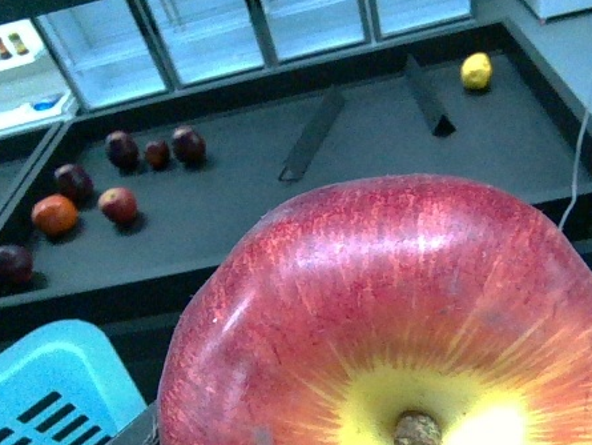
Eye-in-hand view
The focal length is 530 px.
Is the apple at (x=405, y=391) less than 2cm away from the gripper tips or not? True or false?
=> False.
